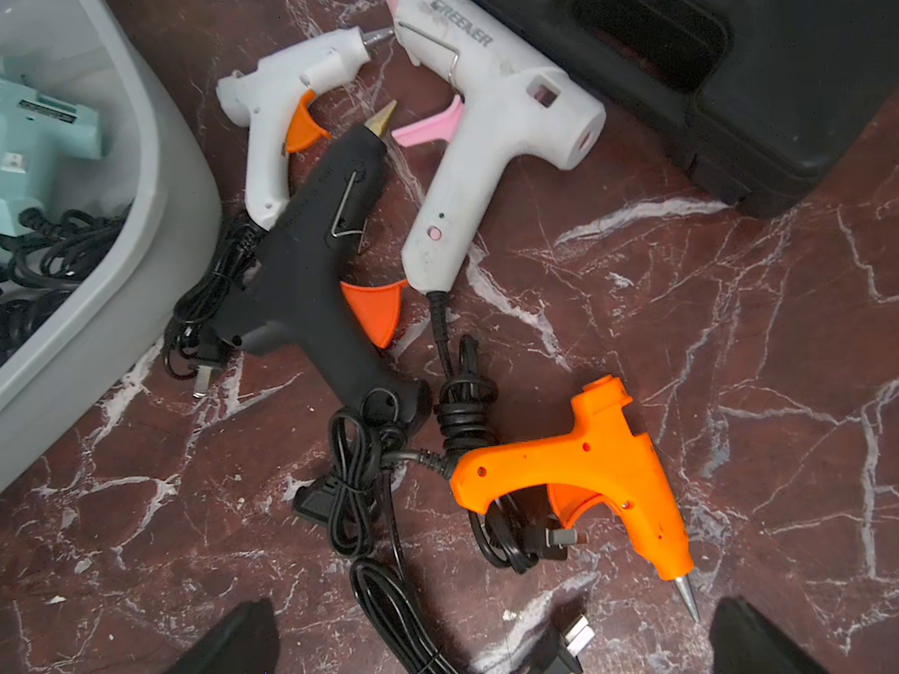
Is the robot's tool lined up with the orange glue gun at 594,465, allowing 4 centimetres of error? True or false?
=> false
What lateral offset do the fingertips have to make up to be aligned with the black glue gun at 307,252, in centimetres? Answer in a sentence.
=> The side-to-side move that centers the gripper on the black glue gun at 307,252 is 11.0 centimetres left.
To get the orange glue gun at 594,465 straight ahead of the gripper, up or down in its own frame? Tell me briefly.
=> Go down.
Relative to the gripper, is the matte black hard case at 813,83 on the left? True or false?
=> false
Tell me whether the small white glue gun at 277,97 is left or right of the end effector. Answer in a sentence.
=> From the hand's current position, the small white glue gun at 277,97 is to the left.
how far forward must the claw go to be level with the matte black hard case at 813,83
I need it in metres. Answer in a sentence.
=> Counting only the direction the gripper points, the matte black hard case at 813,83 is ahead of the jaw tips by 0.189 metres.
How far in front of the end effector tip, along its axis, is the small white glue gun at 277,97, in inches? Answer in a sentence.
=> Counting only the direction the gripper points, the small white glue gun at 277,97 is ahead of the jaw tips by 11.1 inches.
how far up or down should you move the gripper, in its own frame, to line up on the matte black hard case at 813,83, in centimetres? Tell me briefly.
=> You'd move 9.4 centimetres up.
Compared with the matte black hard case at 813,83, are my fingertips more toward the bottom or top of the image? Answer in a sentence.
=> The fingertips are closer to the bottom edge than the matte black hard case at 813,83.
